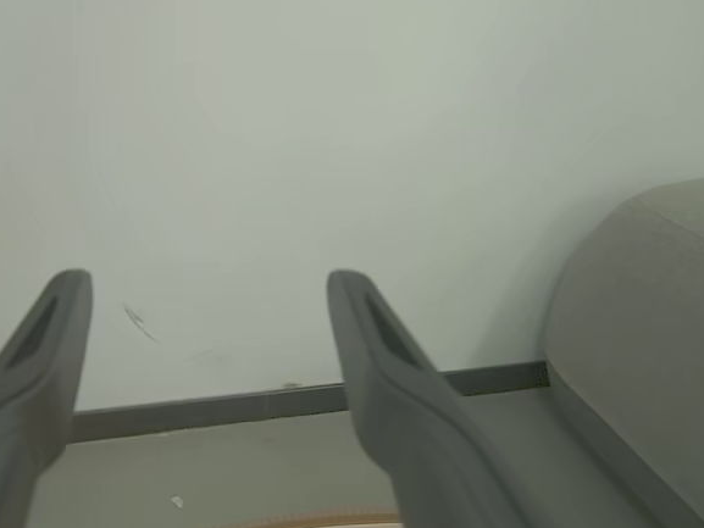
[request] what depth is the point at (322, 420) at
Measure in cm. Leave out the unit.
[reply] 79.0
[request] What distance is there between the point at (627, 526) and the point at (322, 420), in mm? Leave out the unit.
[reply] 347
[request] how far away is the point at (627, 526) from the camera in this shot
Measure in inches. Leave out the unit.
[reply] 27.7
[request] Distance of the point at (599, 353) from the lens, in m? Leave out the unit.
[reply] 0.691
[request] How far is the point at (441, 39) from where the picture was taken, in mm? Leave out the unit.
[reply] 612
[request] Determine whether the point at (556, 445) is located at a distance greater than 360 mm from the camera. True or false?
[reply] True.
